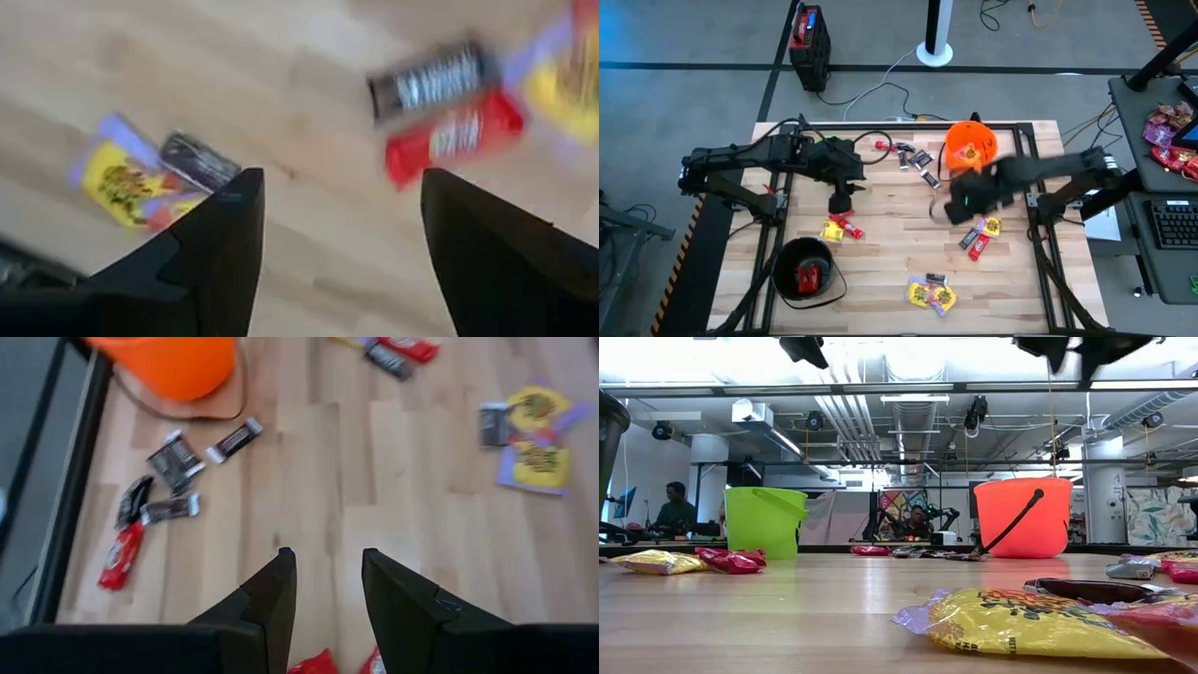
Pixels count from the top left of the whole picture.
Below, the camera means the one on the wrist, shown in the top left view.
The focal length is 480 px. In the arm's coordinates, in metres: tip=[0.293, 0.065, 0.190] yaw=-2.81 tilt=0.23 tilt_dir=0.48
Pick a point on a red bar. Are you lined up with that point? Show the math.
Red bar: pixel (454, 138)
Where the gripper would land: (401, 21)
Error right in the picture ≈ 0.038 m
Error up in the picture ≈ -0.070 m
Picture right, in the arm's axes = (cos(yaw), sin(yaw)) = (cos(-2.81), sin(-2.81)) = (-0.946, -0.326)
Picture up, in the arm's axes = (-sin(yaw), cos(yaw)) = (0.326, -0.946)
Move = error right × picture right + error up × picture up = 0.038 × (-0.946, -0.326) + (-0.070) × (0.326, -0.946) = (-0.059, 0.054) m
New position = tip + move = (0.293, 0.065) + (-0.059, 0.054) = (0.234, 0.119) m
Distance to move = √((-0.059)² + 0.054²) = 0.080 m
Lined up (within 0.02 m)? 0.080 ≥ 0.02, so no
